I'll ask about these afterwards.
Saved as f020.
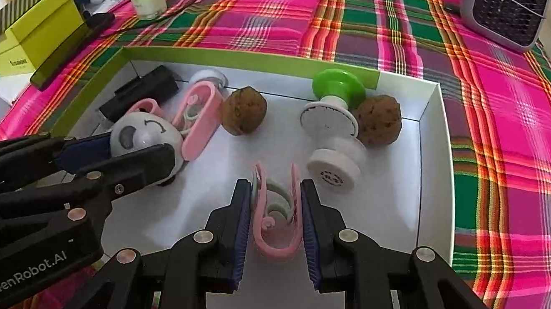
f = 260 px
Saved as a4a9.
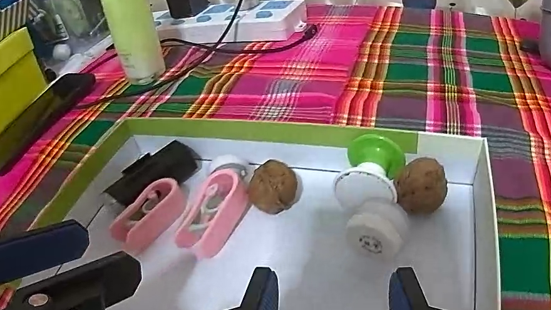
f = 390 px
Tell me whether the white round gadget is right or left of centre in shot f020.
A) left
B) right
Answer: A)
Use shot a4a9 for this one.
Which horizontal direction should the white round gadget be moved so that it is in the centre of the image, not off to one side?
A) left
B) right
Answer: A)
